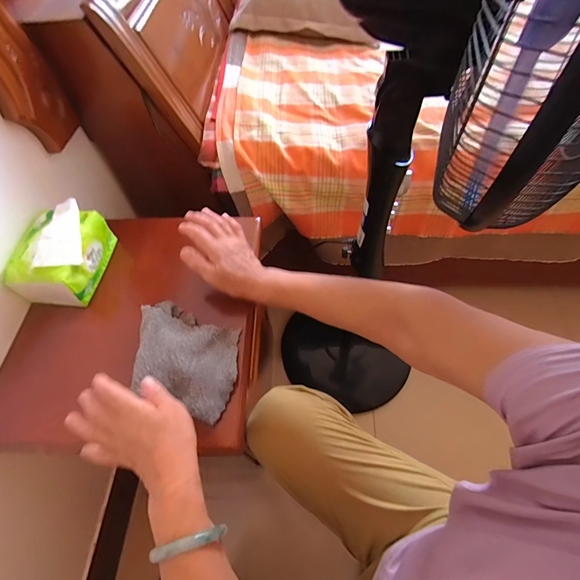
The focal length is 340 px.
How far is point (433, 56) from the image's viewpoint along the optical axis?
322mm

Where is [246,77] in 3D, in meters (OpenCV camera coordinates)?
(-0.099, -0.488, 0.769)

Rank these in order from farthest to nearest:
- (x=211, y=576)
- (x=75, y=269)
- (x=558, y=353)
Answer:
(x=75, y=269) → (x=211, y=576) → (x=558, y=353)

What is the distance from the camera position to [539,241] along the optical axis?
809 mm

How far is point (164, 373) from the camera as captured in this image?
425 millimetres

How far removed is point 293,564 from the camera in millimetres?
1023

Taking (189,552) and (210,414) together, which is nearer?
(189,552)

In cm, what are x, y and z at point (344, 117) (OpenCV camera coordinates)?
(11.7, -37.2, 72.5)

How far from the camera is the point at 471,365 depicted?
30.9 centimetres

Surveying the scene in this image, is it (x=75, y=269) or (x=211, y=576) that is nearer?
(x=211, y=576)

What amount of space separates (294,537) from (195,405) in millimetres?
911

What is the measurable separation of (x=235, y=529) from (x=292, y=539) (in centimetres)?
18.1

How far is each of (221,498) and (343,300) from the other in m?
0.970

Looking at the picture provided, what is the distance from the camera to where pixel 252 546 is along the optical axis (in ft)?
3.385

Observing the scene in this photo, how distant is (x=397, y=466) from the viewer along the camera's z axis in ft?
1.551

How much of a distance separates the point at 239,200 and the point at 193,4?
1.580ft

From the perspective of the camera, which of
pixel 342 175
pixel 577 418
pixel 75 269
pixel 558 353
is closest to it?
pixel 577 418

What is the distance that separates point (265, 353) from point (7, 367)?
581 millimetres

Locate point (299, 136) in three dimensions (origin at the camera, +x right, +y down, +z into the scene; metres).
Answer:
(0.019, -0.311, 0.679)

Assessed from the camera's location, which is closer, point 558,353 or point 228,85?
point 558,353

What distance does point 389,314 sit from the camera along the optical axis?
37.4cm

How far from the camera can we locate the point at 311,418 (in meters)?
0.483

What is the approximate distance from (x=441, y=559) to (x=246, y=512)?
952 mm
